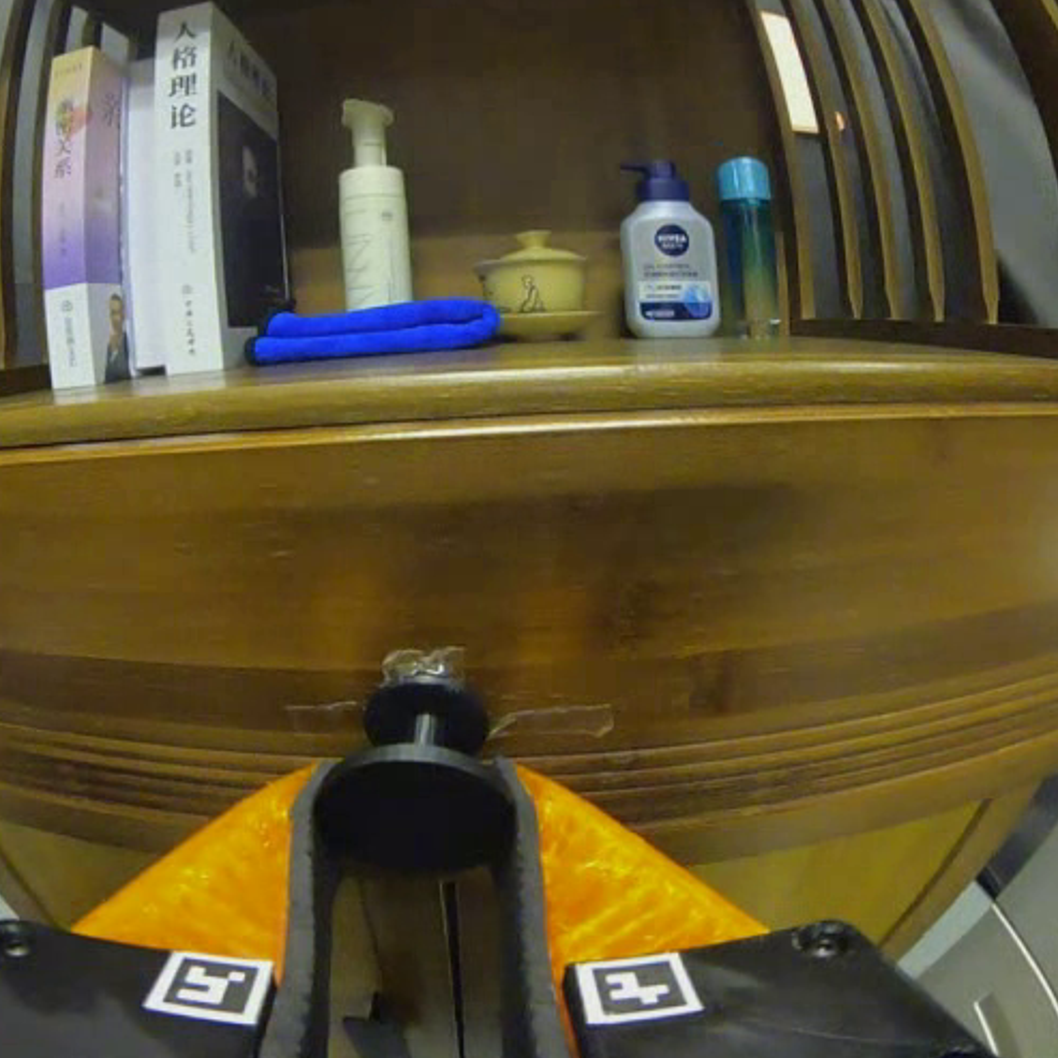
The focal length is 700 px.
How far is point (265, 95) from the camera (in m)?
0.435
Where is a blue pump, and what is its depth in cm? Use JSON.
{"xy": [666, 254], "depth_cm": 41.6}
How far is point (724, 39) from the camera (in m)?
0.435
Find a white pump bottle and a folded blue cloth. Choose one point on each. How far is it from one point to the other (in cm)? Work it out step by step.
White pump bottle: at (374, 211), depth ≈ 41.4 cm
Folded blue cloth: at (374, 331), depth ≈ 37.8 cm
Offset in the image plane ≈ 10.5 cm
Depth offset = 41.4 - 37.8 = 3.6 cm
Total distance = sqrt(offset in the image plane^2 + depth offset^2) = sqrt(10.5^2 + 3.6^2) = 11.1 cm
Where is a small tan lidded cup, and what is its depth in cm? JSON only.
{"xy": [535, 280], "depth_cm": 42.7}
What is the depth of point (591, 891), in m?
0.091
